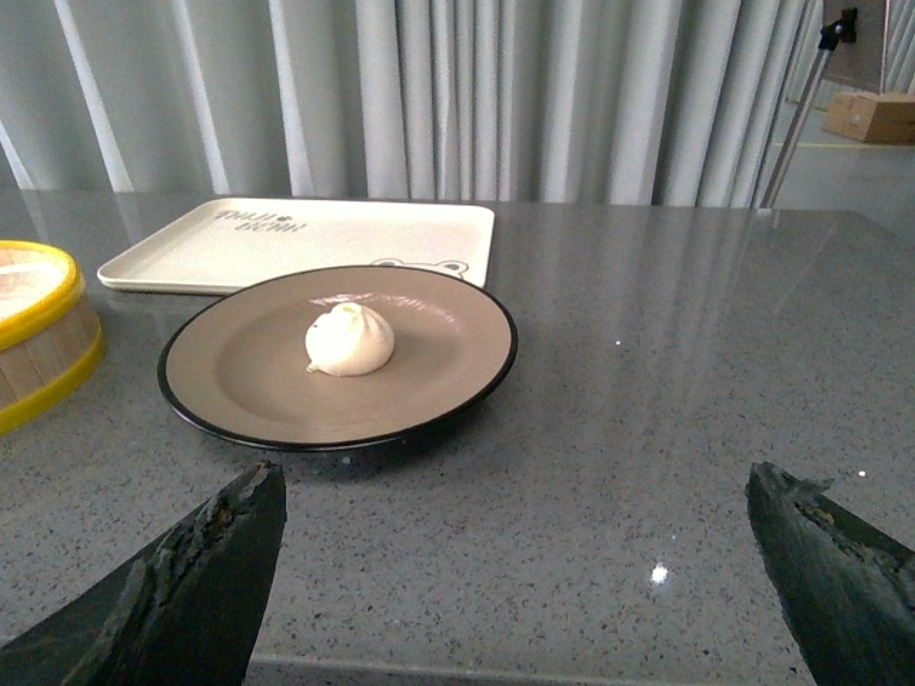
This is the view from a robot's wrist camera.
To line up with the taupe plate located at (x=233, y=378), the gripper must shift left.
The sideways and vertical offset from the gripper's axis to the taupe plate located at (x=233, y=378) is 151 mm left and 126 mm down.
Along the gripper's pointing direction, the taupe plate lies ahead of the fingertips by 226 mm.
